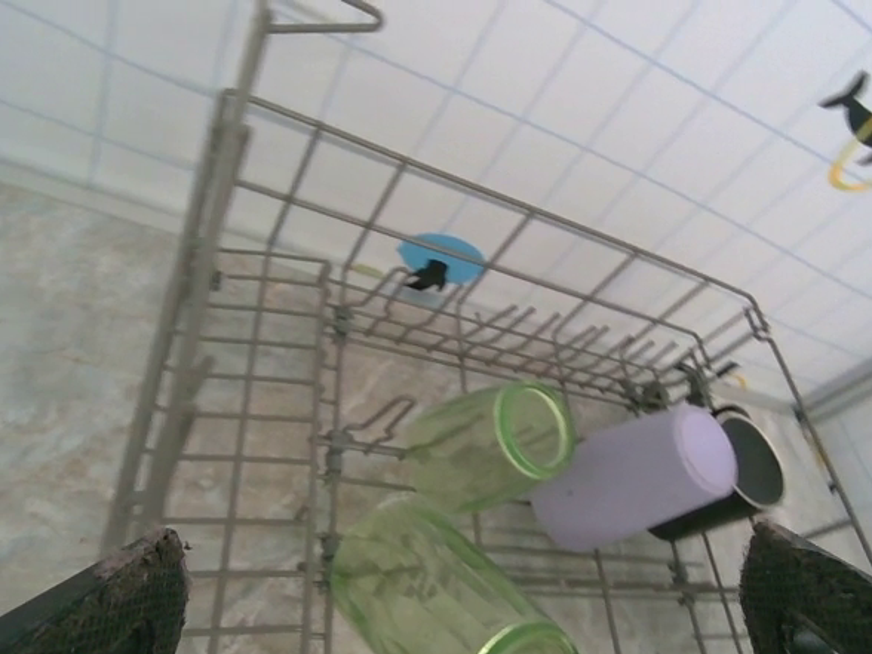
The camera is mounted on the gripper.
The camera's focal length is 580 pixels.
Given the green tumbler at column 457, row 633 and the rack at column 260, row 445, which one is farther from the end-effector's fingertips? The rack
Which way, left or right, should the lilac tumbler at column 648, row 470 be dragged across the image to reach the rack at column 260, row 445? Left
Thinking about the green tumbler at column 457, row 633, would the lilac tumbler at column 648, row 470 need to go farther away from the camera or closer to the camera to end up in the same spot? Closer
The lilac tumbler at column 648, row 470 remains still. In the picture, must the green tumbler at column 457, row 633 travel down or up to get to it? Up
